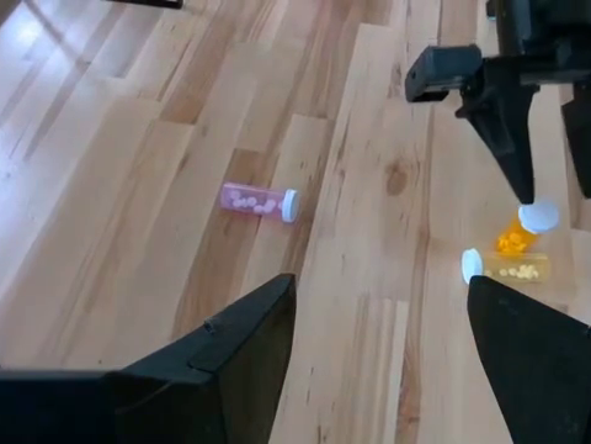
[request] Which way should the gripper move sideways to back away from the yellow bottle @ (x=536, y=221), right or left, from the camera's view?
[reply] Left
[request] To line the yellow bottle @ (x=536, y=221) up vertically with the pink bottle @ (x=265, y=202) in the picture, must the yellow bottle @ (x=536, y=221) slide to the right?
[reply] No
